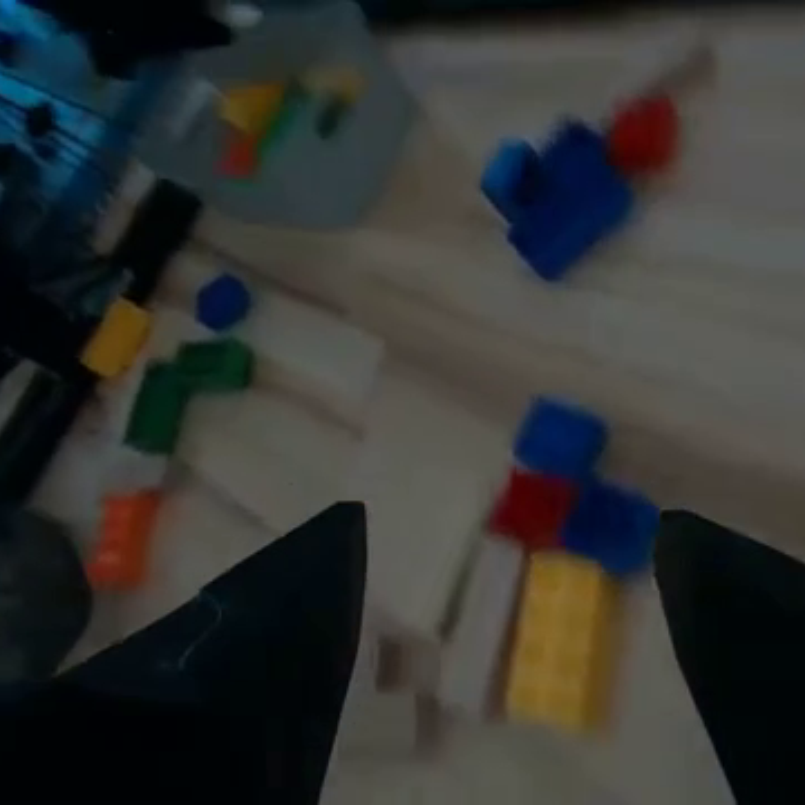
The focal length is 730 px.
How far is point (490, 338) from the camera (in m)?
0.408
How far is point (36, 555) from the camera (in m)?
0.511
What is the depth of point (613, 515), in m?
0.302
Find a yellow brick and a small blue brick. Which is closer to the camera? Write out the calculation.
Yellow brick: at (115, 345), depth ≈ 60.8 cm
Small blue brick: at (562, 437), depth ≈ 33.3 cm
Compare the depths: 33.3 < 60.8
Answer: small blue brick
